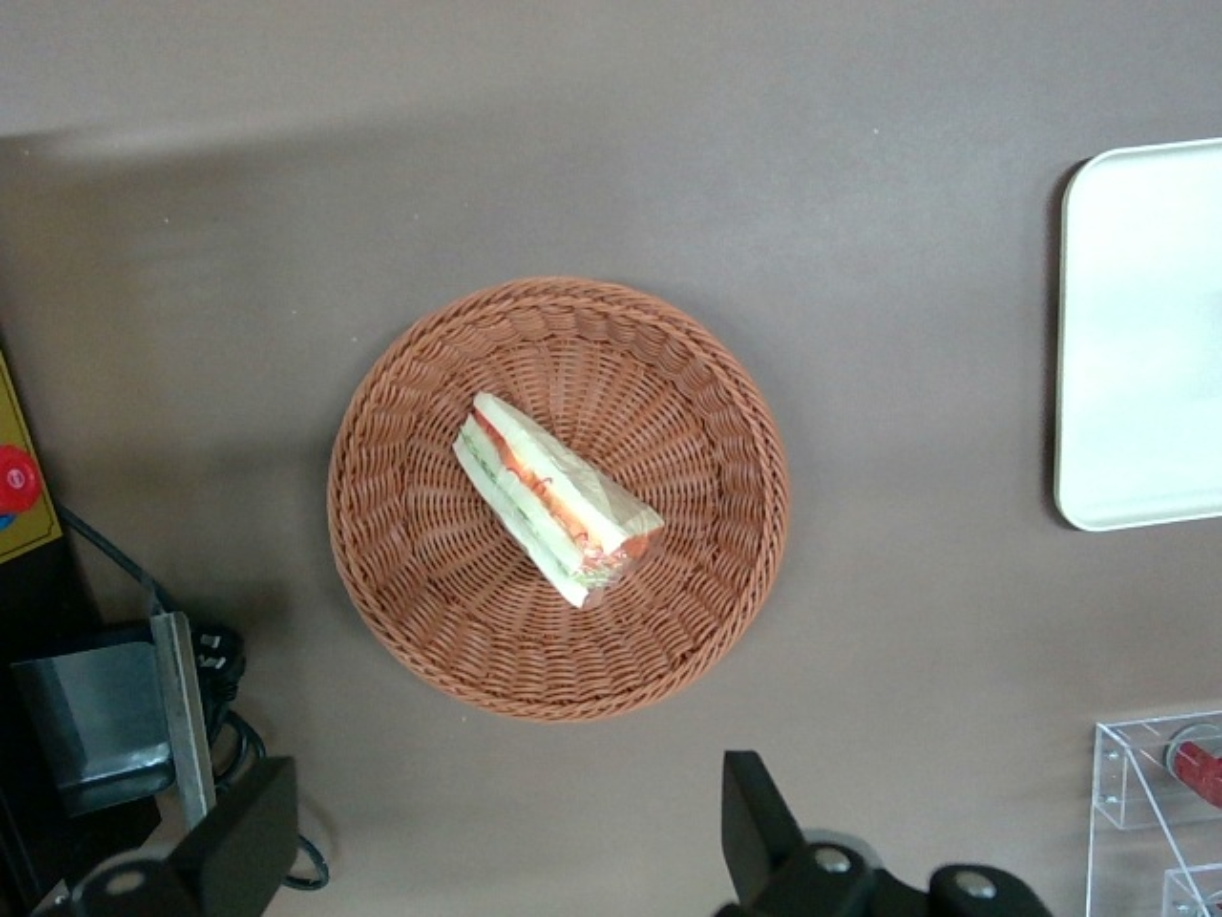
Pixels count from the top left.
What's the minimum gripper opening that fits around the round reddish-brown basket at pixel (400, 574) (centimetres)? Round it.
29 centimetres.

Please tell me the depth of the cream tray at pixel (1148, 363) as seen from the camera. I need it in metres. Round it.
0.52 metres.

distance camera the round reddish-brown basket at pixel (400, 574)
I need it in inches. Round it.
20 inches.

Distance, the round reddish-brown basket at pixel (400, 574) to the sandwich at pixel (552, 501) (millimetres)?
147 millimetres.

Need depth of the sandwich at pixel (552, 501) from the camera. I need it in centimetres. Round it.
42 centimetres.

